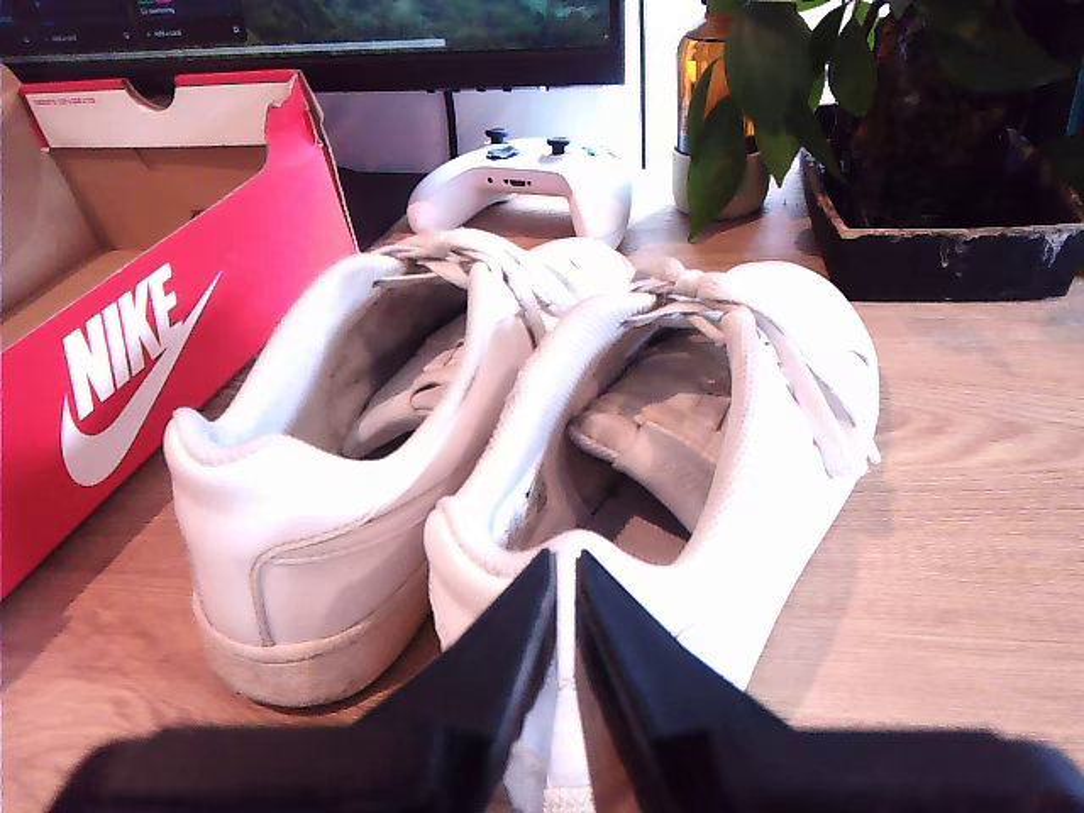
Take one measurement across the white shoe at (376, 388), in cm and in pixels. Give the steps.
Physical size ≈ 17.0 cm
Edge pixels: (210, 661), (473, 231)
Size in the image = √((473 − 210)² + (661 − 231)²) = 504 px
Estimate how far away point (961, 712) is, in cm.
22.9
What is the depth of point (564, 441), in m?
0.26
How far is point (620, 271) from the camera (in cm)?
31.2
